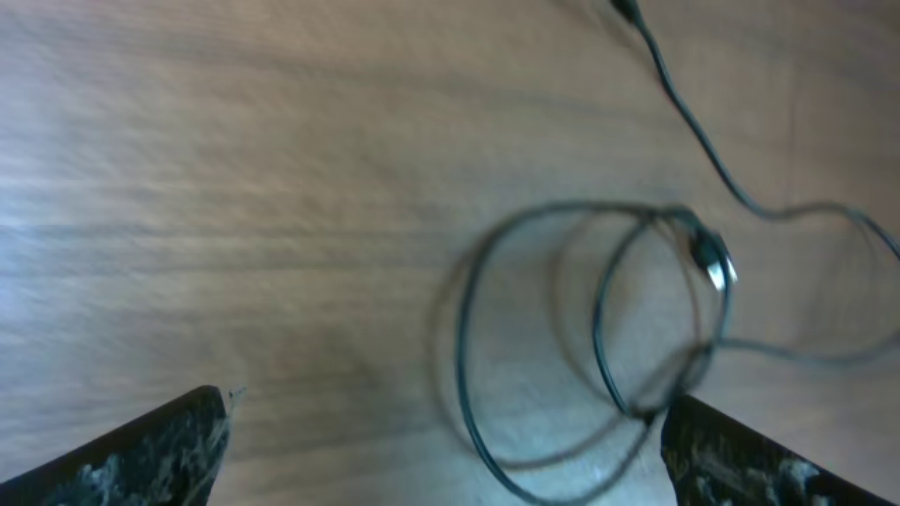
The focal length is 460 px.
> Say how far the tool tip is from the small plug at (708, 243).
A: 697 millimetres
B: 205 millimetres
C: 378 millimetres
B
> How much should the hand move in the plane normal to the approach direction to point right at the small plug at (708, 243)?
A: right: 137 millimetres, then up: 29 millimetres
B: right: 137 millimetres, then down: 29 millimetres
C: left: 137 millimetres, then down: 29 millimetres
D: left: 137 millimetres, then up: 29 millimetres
B
